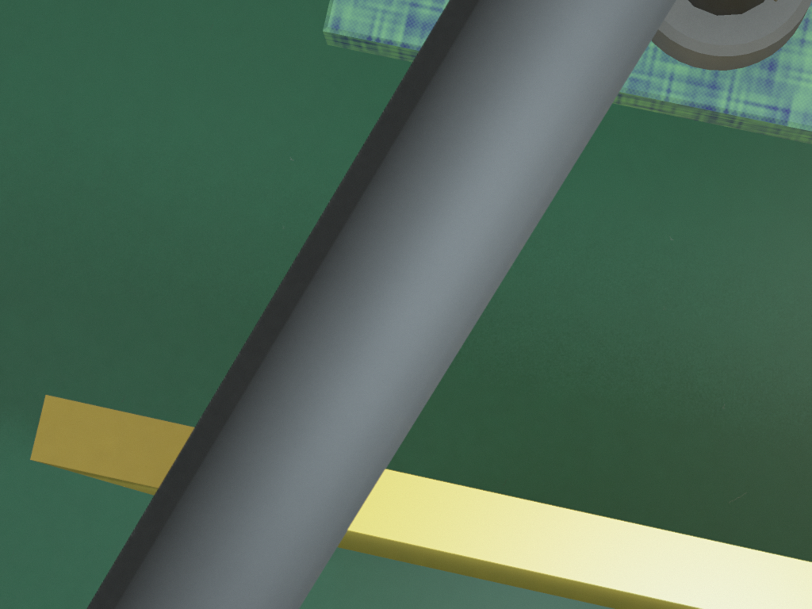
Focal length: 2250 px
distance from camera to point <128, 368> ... 1731 millimeters
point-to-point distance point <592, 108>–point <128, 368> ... 1205 millimeters
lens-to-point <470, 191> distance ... 554 millimeters
